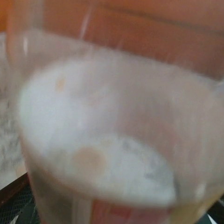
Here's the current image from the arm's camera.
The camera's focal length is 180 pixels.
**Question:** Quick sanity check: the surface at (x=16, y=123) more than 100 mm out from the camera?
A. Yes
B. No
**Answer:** A. Yes

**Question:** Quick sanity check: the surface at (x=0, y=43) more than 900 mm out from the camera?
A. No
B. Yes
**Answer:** A. No

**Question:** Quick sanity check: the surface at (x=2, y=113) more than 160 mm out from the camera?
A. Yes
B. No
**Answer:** A. Yes

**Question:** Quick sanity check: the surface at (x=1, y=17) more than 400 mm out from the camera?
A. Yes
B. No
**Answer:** A. Yes

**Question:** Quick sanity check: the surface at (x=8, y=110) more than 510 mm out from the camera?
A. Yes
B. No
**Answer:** B. No

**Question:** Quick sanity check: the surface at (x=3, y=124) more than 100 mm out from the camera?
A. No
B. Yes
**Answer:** B. Yes

